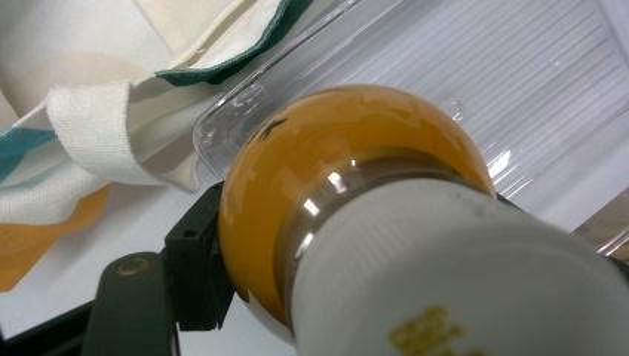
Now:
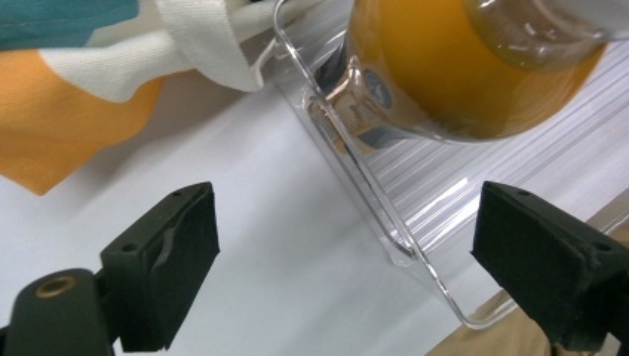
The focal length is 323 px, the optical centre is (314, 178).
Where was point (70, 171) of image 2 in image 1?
[35, 262]
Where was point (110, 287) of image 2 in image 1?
on the gripper
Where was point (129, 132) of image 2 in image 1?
[85, 224]
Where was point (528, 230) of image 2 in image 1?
on the gripper
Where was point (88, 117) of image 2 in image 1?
[34, 236]
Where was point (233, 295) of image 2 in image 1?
[207, 343]
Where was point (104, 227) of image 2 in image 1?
[82, 293]
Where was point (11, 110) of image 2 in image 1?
out of view
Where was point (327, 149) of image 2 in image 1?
hidden
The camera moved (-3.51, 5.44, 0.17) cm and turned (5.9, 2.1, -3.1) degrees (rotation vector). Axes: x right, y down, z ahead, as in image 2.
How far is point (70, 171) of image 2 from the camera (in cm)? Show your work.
Match in image 1: (35, 262)
Lens distortion: small
With the camera's turn undone = (35, 262) rotated by (-5.9, -2.1, 3.1) degrees = (-1, 285)
Disparity in y = 285 - 171 = 114 px
Pixels from centre = 285 - 178 = 107 px
Depth = (focal length * move down - pixels from centre * move ahead) / disparity = (323 * 5.44 - 107 * 0.17) / 114 = (1757.12 - 18.19) / 114 = 1738.93 / 114 = 15.3 cm
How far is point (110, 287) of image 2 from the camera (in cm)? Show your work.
Match in image 1: it moves with the camera, so can't triangulate
Depth by eye: about 6.3 cm
